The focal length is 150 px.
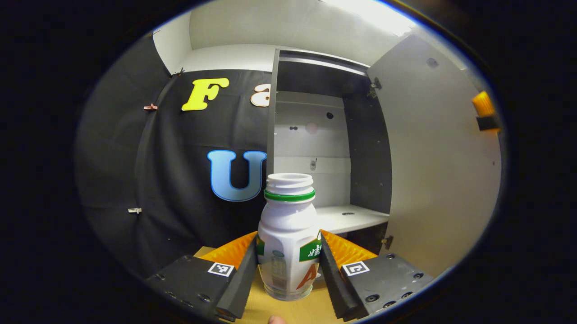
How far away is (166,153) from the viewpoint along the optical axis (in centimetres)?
43.6

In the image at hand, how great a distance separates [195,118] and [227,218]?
0.47 m

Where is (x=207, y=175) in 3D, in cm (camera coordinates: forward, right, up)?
(46.6, -29.1, -4.8)

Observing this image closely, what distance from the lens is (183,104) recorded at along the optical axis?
0.47 metres

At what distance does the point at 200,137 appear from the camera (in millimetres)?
477

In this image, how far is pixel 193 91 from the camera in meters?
0.48

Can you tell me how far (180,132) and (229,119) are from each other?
0.734 ft

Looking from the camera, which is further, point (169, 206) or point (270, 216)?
point (169, 206)

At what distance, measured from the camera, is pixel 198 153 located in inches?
18.45

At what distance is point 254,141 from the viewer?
1.644ft

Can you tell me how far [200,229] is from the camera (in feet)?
1.44

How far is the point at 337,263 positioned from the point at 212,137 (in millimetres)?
558

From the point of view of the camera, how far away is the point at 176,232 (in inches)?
15.87

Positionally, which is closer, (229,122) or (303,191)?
(303,191)

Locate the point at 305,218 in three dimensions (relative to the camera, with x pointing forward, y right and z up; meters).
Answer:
(0.103, 0.014, -0.048)

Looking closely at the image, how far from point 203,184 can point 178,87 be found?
1.858 feet

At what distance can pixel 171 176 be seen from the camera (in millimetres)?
437

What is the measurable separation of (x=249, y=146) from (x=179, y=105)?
1.368ft

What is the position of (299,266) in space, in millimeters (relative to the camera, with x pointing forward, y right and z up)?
(88, 10, -94)

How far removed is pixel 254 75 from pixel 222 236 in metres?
0.79

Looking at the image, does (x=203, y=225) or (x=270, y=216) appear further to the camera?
(x=203, y=225)
